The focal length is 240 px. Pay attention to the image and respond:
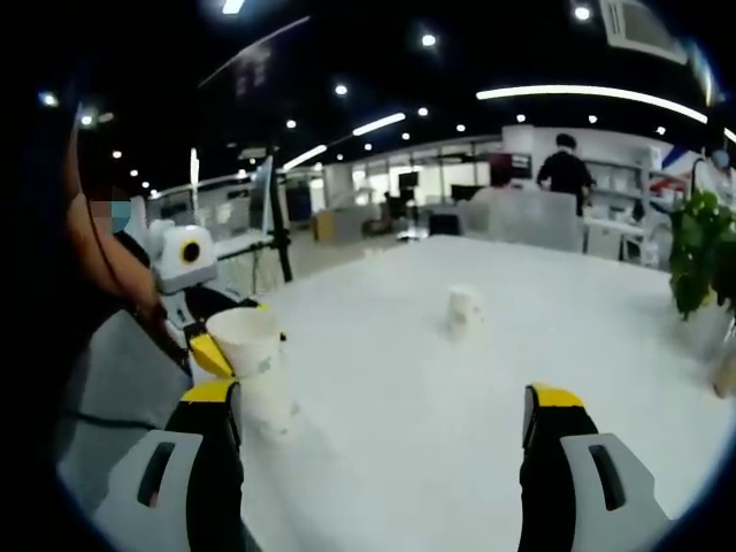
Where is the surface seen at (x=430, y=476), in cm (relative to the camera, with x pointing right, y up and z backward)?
(4.6, -17.9, -16.3)

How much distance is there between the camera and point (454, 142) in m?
5.12

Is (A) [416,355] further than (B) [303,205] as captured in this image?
No

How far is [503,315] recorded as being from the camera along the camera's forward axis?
0.43 m

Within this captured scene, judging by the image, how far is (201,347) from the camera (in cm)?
15.6

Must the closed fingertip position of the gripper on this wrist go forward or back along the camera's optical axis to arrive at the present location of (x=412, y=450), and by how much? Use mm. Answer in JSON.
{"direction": "forward", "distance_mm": 69}

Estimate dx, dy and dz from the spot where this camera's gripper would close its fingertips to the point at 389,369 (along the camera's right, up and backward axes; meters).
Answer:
(0.002, -0.071, -0.197)

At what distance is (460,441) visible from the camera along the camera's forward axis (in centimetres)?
19.8

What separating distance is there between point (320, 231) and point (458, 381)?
5873 mm

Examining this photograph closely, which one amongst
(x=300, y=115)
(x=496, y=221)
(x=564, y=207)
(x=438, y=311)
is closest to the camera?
(x=438, y=311)

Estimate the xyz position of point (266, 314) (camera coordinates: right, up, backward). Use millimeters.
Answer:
(-105, -32, -207)

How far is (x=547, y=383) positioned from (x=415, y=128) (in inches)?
252.15

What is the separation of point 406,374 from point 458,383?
7.2 centimetres

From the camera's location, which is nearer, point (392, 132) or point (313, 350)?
point (313, 350)

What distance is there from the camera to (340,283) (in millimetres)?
695

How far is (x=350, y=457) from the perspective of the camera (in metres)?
0.19

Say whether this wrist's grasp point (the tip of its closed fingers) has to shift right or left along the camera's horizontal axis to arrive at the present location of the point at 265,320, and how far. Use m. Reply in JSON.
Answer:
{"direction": "left", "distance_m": 0.115}

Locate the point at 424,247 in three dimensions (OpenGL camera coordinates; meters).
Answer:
(0.195, 0.137, -1.035)

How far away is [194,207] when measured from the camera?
478.0 centimetres

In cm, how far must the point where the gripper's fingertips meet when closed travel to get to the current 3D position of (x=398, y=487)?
13.1

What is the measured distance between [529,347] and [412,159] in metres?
6.08

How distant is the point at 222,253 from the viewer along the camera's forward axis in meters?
0.60

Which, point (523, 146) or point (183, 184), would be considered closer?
point (523, 146)

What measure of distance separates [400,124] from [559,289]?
608.0 centimetres

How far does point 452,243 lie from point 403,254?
300 millimetres

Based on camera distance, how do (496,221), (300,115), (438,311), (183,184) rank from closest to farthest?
(438,311) → (496,221) → (300,115) → (183,184)

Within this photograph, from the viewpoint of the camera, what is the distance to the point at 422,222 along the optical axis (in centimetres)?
576.4
